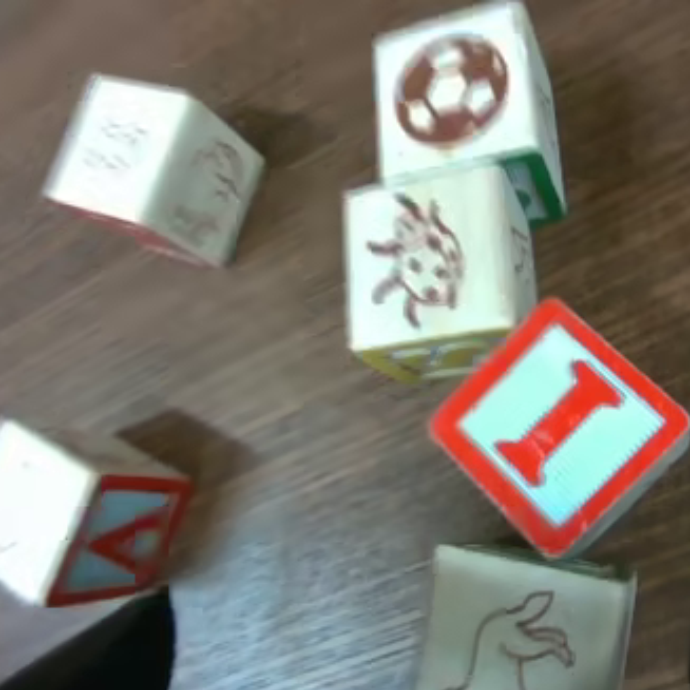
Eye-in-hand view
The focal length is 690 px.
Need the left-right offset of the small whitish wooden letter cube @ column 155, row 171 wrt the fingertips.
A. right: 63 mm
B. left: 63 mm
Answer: B
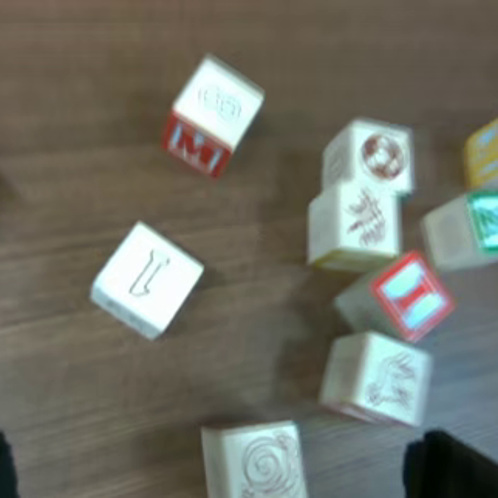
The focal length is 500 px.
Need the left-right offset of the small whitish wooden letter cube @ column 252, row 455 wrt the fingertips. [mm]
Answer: right: 13 mm
